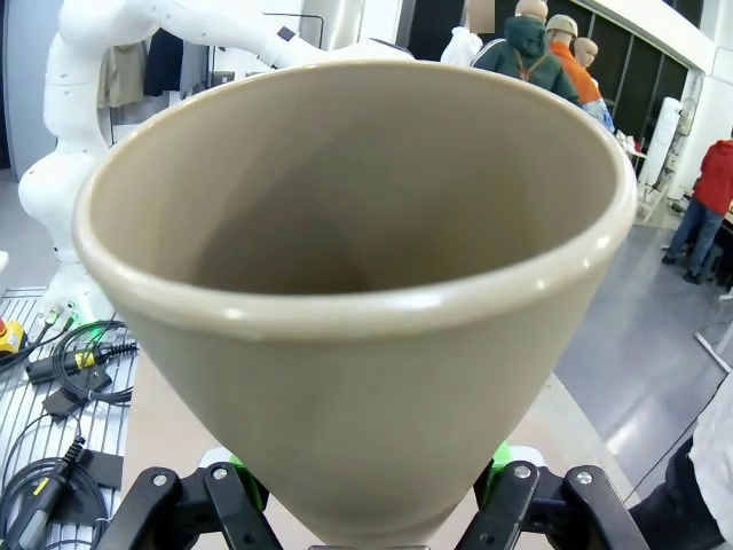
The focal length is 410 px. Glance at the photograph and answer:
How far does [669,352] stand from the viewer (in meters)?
2.252

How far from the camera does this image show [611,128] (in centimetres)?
176.9

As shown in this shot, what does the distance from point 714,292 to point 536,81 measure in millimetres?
3263

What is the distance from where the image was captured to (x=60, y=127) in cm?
55.0

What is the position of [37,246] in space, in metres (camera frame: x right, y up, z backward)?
(-2.179, 0.284, -2.099)

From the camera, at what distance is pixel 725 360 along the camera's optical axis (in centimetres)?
223.0

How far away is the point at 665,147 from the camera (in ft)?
14.118

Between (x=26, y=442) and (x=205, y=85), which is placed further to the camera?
(x=205, y=85)

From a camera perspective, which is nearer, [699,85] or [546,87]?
[546,87]

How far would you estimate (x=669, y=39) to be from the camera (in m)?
3.560

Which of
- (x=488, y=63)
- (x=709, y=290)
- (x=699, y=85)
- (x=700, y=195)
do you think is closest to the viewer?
(x=488, y=63)

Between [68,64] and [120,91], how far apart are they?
3.169 meters

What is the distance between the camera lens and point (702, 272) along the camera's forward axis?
10.225ft

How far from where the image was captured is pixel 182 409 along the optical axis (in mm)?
512

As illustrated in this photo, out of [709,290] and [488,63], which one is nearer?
[488,63]

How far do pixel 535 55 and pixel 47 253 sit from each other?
2.922 metres

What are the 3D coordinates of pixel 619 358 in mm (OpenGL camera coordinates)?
(1482, -403, -2140)

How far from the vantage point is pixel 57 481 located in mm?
449

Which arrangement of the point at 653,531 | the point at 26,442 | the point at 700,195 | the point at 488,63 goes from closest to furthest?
1. the point at 26,442
2. the point at 653,531
3. the point at 488,63
4. the point at 700,195

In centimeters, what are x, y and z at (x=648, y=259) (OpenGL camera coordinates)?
(272.4, 29.8, -341.2)

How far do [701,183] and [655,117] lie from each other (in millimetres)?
2543

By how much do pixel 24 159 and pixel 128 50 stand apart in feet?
4.651

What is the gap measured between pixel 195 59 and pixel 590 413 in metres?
3.883
